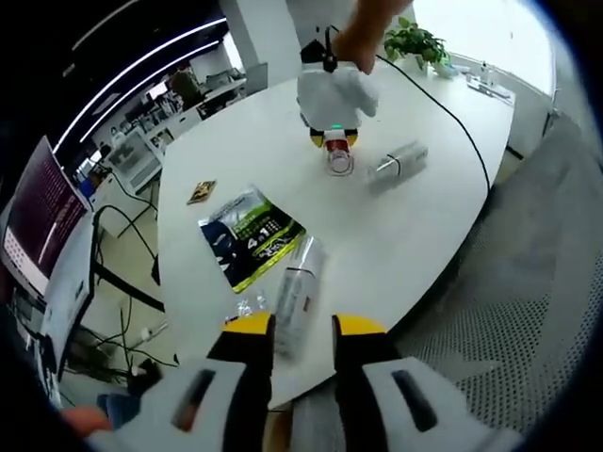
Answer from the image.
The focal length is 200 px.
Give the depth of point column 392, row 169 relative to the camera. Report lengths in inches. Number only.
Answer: 10.1
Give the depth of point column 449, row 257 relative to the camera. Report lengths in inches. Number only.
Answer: 7.1
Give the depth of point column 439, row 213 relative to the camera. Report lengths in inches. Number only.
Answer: 8.6
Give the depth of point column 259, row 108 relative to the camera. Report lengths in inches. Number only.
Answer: 26.5
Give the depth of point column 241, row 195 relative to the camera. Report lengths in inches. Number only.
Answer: 13.0
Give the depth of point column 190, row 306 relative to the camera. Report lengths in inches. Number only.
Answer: 8.8
